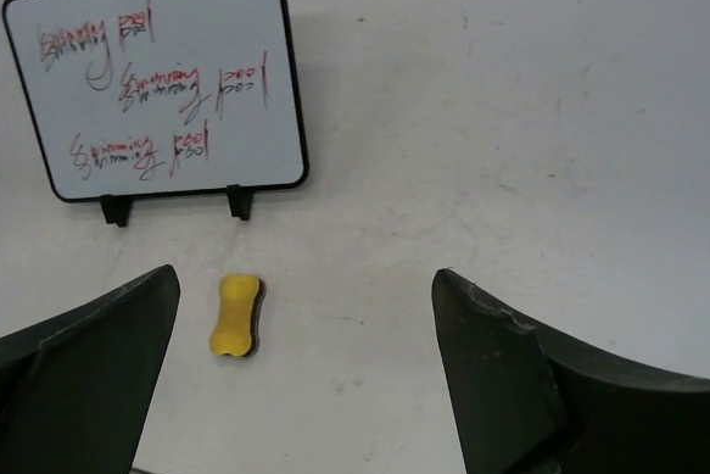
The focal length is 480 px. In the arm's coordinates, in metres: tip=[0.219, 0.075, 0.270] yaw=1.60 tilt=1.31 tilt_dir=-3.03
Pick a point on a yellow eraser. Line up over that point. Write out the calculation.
Yellow eraser: pixel (241, 291)
Spot straight below the gripper: (414, 371)
Offset right in the picture ≈ -0.146 m
Offset up in the picture ≈ 0.070 m
Picture right, in the arm's axes = (cos(yaw), sin(yaw)) = (cos(1.60), sin(1.60)) = (-0.029, 1.000)
Picture up, in the arm's axes = (-sin(yaw), cos(yaw)) = (-1.000, -0.029)
Move = offset right · picture right + offset up · picture up = -0.146 · (-0.029, 1.000) + 0.070 · (-1.000, -0.029) = (-0.066, -0.148) m
New position = tip + move = (0.219, 0.075) + (-0.066, -0.148) = (0.153, -0.073) m
Length of the move = √((-0.066)² + (-0.148)²) = 0.162 m
Lined up before the move (within 0.02 m)? 0.162 ≥ 0.02, so no
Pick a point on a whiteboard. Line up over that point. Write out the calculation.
Whiteboard: pixel (157, 71)
Spot straight below the gripper: (414, 371)
Offset right in the picture ≈ -0.206 m
Offset up in the picture ≈ 0.264 m
Picture right, in the arm's axes = (cos(yaw), sin(yaw)) = (cos(1.60), sin(1.60)) = (-0.029, 1.000)
Picture up, in the arm's axes = (-sin(yaw), cos(yaw)) = (-1.000, -0.029)
Move = offset right · picture right + offset up · picture up = -0.206 · (-0.029, 1.000) + 0.264 · (-1.000, -0.029) = (-0.258, -0.214) m
New position = tip + move = (0.219, 0.075) + (-0.258, -0.214) = (-0.039, -0.139) m
Length of the move = √((-0.258)² + (-0.214)²) = 0.335 m
Lined up before the move (within 0.02 m)? 0.335 ≥ 0.02, so no
